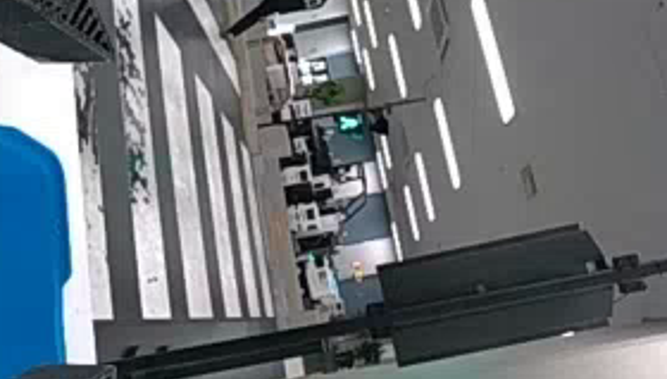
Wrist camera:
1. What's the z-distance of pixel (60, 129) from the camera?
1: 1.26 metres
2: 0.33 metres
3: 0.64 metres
3
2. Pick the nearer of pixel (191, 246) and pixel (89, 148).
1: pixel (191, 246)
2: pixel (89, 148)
2
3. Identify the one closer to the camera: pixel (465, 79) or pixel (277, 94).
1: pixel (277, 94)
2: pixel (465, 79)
2
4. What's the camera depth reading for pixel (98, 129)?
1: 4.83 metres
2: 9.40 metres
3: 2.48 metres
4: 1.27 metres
3
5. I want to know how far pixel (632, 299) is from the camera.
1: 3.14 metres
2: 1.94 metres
1
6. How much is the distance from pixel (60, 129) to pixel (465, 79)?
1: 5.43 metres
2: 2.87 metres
1
